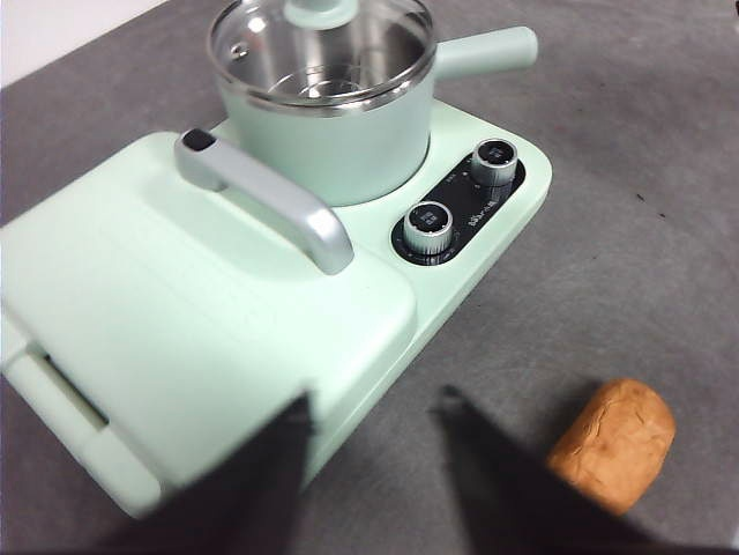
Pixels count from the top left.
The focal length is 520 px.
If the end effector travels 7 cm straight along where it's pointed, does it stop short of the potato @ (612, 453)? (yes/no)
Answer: Yes
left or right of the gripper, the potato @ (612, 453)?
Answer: It's right for the potato @ (612, 453).
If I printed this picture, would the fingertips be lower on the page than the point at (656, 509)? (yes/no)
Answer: No.
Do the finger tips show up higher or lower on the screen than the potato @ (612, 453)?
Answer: In the photo, the finger tips appear higher than the potato @ (612, 453).
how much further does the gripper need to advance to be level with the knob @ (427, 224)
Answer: Roughly 0.233 m.
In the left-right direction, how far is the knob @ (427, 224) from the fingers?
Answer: It's 0.034 m to the right.
